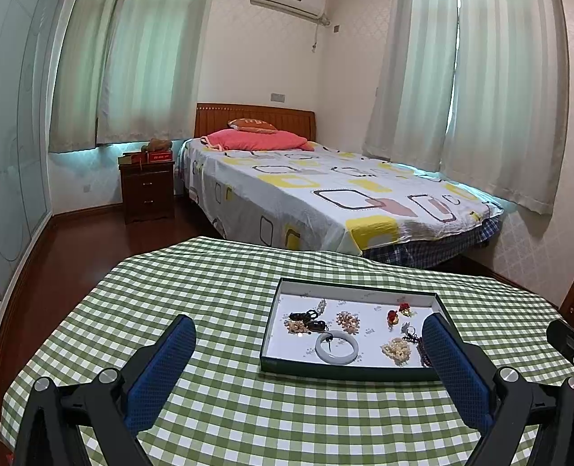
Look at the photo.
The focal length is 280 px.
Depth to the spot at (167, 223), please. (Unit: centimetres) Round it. About 208cm.
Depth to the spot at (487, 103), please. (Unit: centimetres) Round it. About 133cm.
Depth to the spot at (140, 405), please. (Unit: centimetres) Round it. About 7cm.
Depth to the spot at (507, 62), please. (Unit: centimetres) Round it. About 109cm.
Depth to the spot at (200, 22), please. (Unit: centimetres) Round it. About 183cm.
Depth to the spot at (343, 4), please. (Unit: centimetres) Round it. About 226cm.
